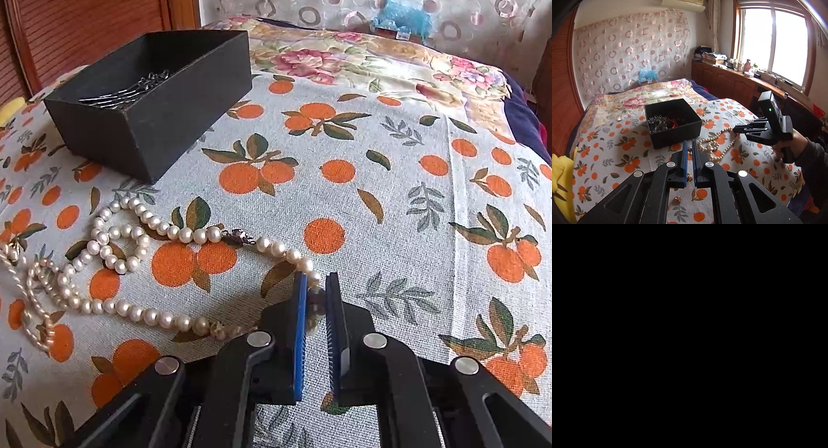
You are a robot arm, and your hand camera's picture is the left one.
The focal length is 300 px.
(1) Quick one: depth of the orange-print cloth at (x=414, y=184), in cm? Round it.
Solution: 16 centimeters.
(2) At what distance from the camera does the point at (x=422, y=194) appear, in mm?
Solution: 159 millimeters.
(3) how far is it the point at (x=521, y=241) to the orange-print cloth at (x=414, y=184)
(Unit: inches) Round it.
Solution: 3 inches.
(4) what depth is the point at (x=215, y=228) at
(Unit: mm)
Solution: 151 millimeters.
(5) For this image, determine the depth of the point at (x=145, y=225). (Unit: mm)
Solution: 159 millimeters.
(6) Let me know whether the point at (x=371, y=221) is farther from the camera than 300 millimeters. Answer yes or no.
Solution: No.
